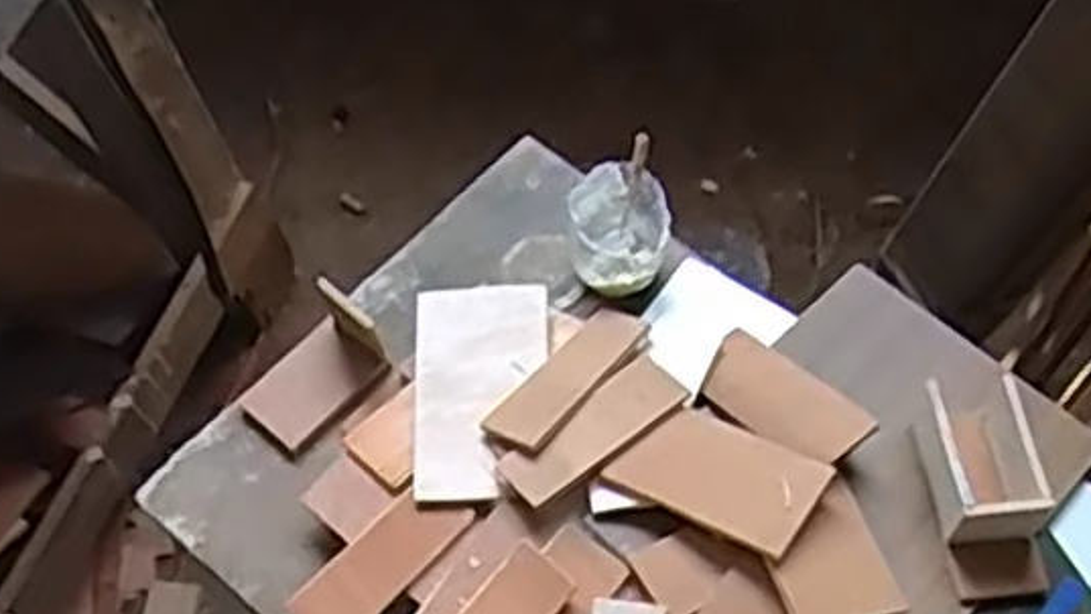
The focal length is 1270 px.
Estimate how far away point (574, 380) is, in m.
0.739
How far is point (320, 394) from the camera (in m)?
0.777
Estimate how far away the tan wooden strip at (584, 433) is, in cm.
71.8
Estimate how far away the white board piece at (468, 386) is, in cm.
75.3
